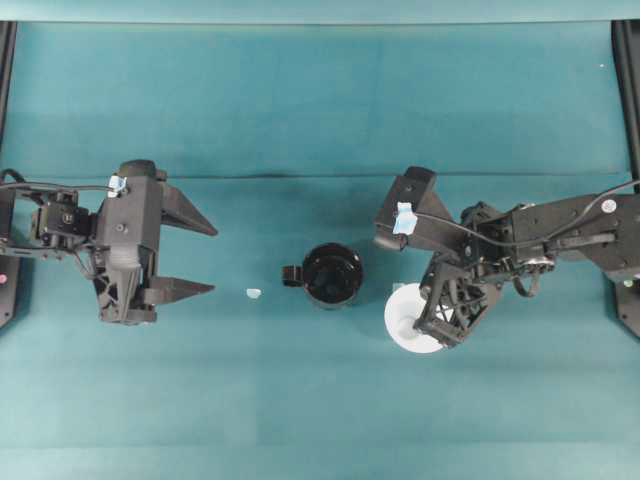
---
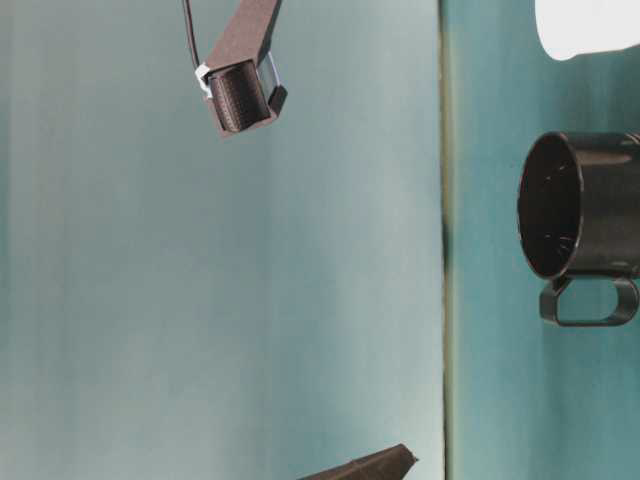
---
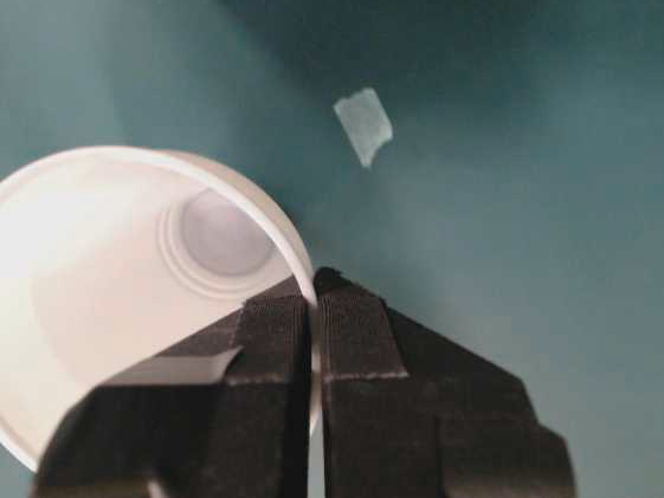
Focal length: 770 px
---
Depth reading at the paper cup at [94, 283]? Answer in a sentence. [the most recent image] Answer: It's about 17.8 cm away.
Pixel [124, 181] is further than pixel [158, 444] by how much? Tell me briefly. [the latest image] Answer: By about 8.9 cm.
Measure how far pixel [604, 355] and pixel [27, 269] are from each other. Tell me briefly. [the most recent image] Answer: Roughly 15.7 cm.
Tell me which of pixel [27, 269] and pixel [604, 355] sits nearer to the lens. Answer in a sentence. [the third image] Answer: It looks like pixel [27, 269] is nearer.
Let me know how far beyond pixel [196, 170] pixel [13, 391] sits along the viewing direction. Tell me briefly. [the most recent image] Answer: 2.6 cm more distance.
